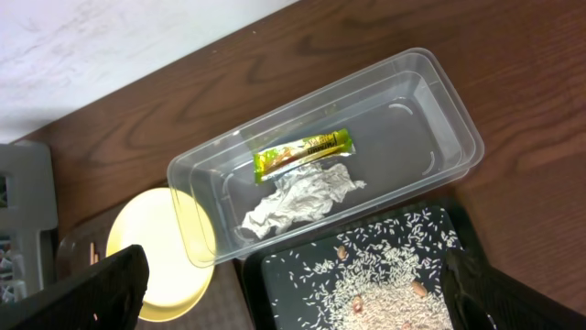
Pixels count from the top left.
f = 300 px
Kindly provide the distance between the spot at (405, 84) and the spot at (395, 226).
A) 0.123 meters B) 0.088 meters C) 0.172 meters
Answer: C) 0.172 meters
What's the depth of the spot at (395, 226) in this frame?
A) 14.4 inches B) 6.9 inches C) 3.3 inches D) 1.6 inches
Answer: A) 14.4 inches
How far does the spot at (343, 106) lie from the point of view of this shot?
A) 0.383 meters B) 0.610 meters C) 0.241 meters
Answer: A) 0.383 meters
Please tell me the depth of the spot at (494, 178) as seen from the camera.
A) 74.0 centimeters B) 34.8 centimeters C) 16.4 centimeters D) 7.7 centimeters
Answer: B) 34.8 centimeters
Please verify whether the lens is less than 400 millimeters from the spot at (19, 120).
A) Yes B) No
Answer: B) No
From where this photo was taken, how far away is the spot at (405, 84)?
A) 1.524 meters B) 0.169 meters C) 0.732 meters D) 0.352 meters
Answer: D) 0.352 meters
